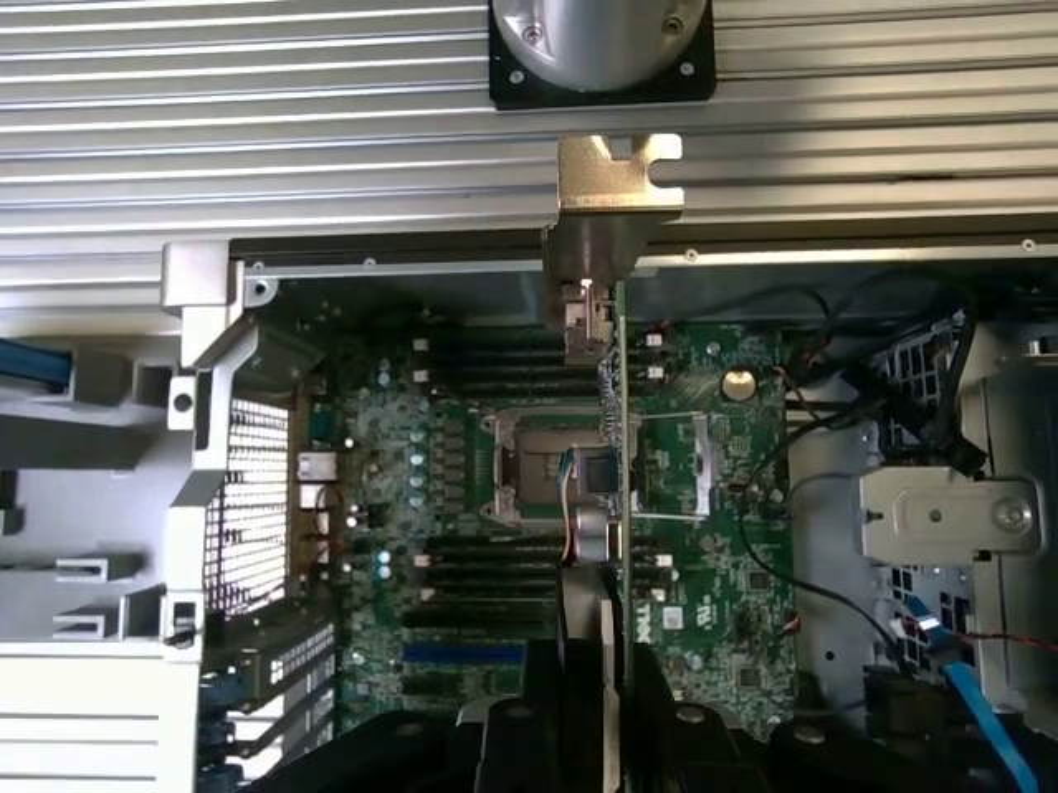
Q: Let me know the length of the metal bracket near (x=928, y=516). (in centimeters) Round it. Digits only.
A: 8
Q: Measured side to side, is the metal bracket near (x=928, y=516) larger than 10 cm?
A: No.
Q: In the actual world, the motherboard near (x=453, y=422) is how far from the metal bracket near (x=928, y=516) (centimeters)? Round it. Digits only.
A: 27
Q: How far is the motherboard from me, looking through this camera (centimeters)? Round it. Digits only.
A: 42
